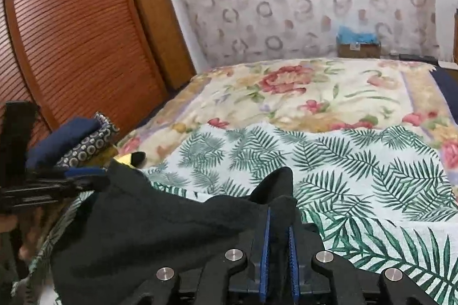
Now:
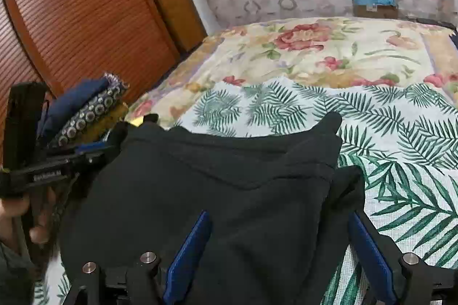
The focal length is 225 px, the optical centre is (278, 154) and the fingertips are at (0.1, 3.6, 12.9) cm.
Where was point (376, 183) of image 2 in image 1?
[331, 236]
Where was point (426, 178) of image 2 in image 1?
[378, 231]
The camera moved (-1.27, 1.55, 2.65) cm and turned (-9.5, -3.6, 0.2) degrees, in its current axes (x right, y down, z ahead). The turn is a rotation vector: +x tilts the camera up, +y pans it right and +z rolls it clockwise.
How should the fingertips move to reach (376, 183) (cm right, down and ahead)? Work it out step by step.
Match in image 1: (331, 236)
Lens distortion: too large to triangulate
Depth ≈ 12.7 cm
Right of the camera ≈ 6.0 cm
Down from the camera ≈ 1.8 cm
From the fingertips = (right, down, depth) - fingertips = (6.0, 1.8, 12.7) - (0.1, 3.6, 12.9) = (5.9, -1.8, -0.2) cm
If I closed now, would that point be between the fingertips? no
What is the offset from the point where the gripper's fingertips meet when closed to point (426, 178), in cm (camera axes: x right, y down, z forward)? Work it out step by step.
Match in image 1: (378, 231)
Lens distortion: too large to triangulate
Depth ≈ 11.8 cm
Right of the camera ≈ 9.3 cm
Down from the camera ≈ 1.6 cm
From the fingertips = (right, down, depth) - fingertips = (9.3, 1.6, 11.8) - (0.1, 3.6, 12.9) = (9.2, -2.0, -1.1) cm
If I closed now, would that point be between the fingertips? no
